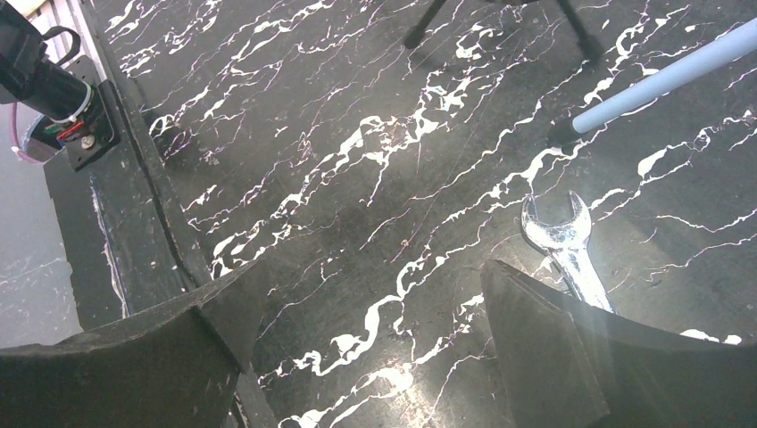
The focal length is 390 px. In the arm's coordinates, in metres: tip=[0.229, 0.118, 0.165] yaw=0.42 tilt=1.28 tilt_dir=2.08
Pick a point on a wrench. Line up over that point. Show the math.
Wrench: pixel (561, 240)
Going straight down, the gripper lands at: (434, 320)
Error right in the picture ≈ 0.095 m
Error up in the picture ≈ 0.050 m
Picture right, in the arm's axes = (cos(yaw), sin(yaw)) = (cos(0.42), sin(0.42)) = (0.913, 0.408)
Picture up, in the arm's axes = (-sin(yaw), cos(yaw)) = (-0.408, 0.913)
Move = error right × picture right + error up × picture up = 0.095 × (0.913, 0.408) + 0.050 × (-0.408, 0.913) = (0.066, 0.084) m
Target = tip + move = (0.229, 0.118) + (0.066, 0.084) = (0.295, 0.202) m
Length of the move = √(0.066² + 0.084²) = 0.107 m
Lined up to begin with (within 0.02 m)? 0.107 ≥ 0.02, so no
